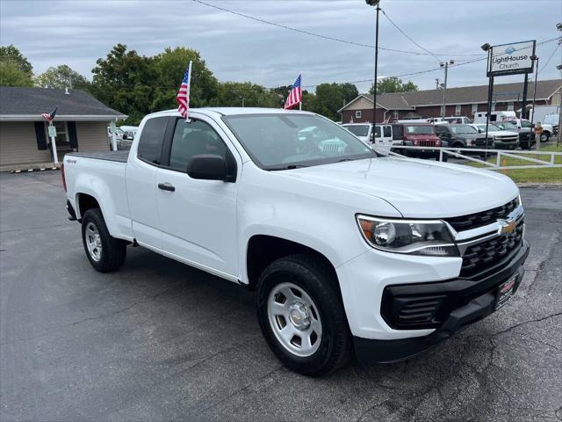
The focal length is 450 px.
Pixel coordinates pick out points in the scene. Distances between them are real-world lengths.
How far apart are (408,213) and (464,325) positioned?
2.69 ft

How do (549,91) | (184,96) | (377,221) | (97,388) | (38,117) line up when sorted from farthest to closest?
(549,91) → (38,117) → (184,96) → (97,388) → (377,221)

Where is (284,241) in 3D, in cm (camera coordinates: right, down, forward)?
(3, 22, 327)

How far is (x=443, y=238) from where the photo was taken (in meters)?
2.64

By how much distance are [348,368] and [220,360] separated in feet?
3.22

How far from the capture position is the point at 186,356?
3.64 meters

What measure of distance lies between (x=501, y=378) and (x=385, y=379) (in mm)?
793

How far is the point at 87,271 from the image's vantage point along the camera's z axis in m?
5.98

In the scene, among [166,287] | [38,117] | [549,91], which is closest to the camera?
[166,287]

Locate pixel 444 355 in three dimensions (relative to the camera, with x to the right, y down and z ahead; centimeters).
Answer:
(125, 110, 347)

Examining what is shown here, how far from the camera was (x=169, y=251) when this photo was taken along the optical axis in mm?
4418

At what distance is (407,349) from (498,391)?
810mm

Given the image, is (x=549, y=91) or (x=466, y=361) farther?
(x=549, y=91)

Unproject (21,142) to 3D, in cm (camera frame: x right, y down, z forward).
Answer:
(-1303, -342, 2283)

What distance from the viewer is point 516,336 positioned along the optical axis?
3723 mm

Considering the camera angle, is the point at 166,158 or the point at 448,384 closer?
the point at 448,384

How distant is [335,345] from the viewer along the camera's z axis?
9.63 ft

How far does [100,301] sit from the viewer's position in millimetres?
4895

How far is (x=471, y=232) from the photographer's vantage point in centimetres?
275

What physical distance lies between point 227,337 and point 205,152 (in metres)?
1.63

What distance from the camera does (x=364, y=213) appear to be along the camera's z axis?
2.67 metres

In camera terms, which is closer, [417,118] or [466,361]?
[466,361]

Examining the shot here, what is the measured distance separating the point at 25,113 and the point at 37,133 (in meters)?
1.32
